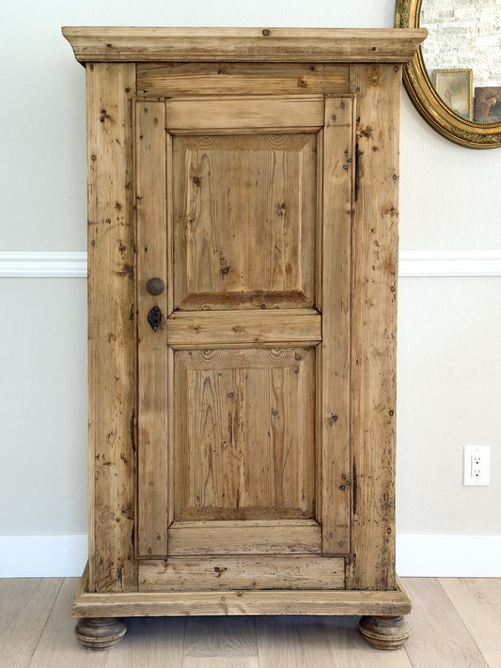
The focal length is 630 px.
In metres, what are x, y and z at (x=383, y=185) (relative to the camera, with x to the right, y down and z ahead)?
(0.32, -0.36, 1.53)

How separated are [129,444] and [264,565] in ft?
1.49

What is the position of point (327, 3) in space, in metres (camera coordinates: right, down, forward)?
(0.23, -0.97, 1.86)

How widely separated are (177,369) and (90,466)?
1.06 feet

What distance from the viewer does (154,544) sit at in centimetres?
157

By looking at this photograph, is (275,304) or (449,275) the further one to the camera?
(449,275)

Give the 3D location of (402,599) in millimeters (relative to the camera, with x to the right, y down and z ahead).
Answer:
(378, 661, 1571)

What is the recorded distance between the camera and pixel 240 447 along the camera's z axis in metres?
1.58

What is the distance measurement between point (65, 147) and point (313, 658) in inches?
61.9

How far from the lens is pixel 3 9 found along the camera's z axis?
6.11 ft

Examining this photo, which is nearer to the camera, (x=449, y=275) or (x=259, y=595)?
(x=259, y=595)

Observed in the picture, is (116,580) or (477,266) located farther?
(477,266)

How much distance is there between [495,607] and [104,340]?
1329mm

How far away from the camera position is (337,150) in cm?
151

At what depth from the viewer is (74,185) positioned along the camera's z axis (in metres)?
1.91

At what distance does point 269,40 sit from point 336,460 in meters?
1.01

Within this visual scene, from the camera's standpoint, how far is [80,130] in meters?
1.89

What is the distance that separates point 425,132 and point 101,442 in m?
1.30

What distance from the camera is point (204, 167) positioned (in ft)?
5.00

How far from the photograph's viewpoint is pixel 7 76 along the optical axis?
188 centimetres

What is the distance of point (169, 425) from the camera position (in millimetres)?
1570
